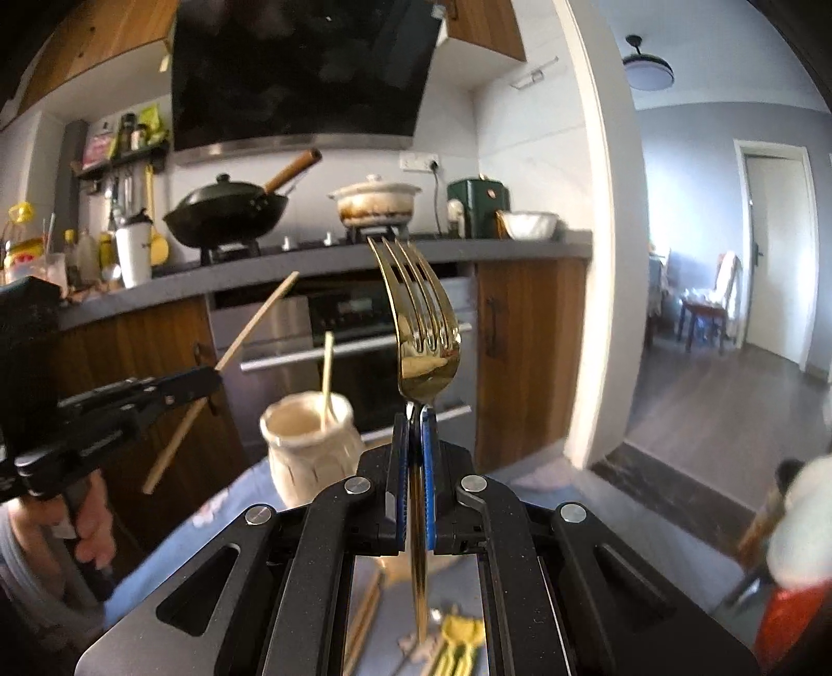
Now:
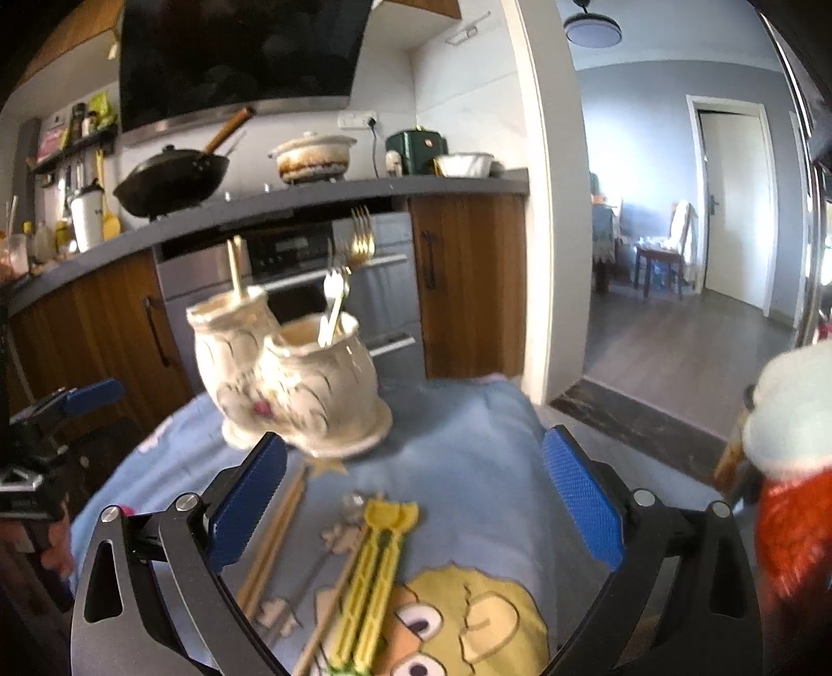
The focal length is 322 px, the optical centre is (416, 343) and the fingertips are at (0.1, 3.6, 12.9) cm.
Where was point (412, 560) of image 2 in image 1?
[482, 670]
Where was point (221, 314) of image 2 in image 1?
[307, 442]
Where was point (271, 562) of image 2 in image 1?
[352, 664]
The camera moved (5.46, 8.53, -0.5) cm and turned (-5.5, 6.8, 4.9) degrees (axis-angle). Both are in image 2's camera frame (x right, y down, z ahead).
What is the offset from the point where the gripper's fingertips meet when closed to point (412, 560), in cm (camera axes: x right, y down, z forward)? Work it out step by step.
Same point in image 1: (482, 670)
Lens distortion: too large to triangulate
Estimated depth ≈ 17.9 cm
Right of the camera ≈ -0.3 cm
Down from the camera ≈ 14.4 cm
From the fingertips = (right, down, depth) - fingertips = (-0.3, 14.4, 17.9) - (0.1, 3.6, 12.9) = (-0.4, 10.8, 5.0) cm
Is that point where the fingertips would close? no
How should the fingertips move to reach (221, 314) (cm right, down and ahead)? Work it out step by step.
Same point in image 1: (307, 442)
Lens distortion: too large to triangulate
Estimated depth ≈ 22.6 cm
Right of the camera ≈ -15.8 cm
Down from the camera ≈ -2.4 cm
From the fingertips = (right, down, depth) - fingertips = (-15.8, -2.4, 22.6) - (0.1, 3.6, 12.9) = (-15.9, -6.0, 9.7) cm
Is that point where the fingertips would close? no
